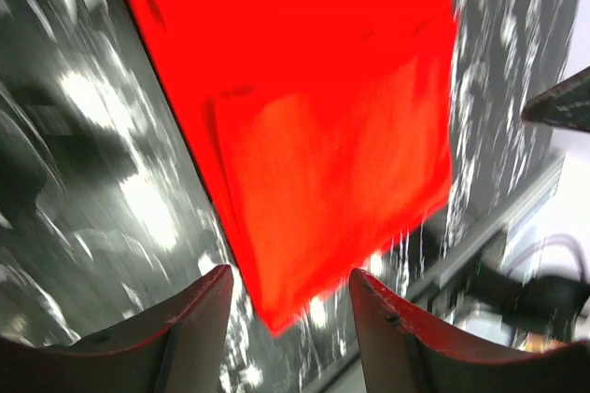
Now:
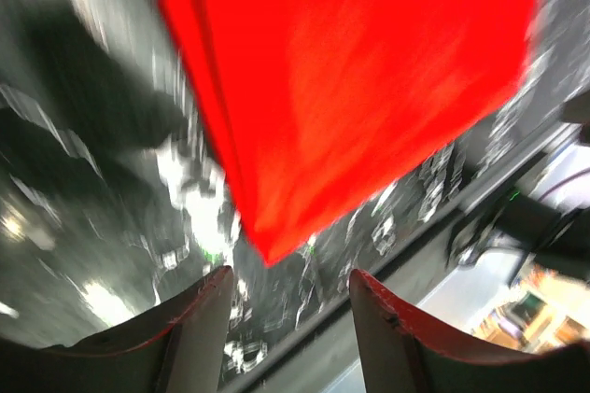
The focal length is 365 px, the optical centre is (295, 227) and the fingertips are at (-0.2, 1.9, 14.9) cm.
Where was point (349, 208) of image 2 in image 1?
[332, 284]
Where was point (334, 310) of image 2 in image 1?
[332, 377]
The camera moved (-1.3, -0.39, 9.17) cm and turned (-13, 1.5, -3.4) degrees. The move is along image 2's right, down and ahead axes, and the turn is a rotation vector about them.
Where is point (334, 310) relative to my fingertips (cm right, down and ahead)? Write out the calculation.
Same point in image 1: (332, 377)
Lens distortion: small, but the point shifts too little to triangulate reliably
Depth ~ 33.6 cm
Right of the camera = (x - centre x) * depth / focal length = (334 - 295) * 33.6 / 365 = 3.6 cm
Down from the camera = (y - centre y) * depth / focal length = (310 - 227) * 33.6 / 365 = 7.6 cm
Offset = (right, down, depth) - fingertips = (3.6, 7.6, 33.6) - (-0.2, 1.9, 14.9) = (3.8, 5.7, 18.7) cm
Between the fingers? no
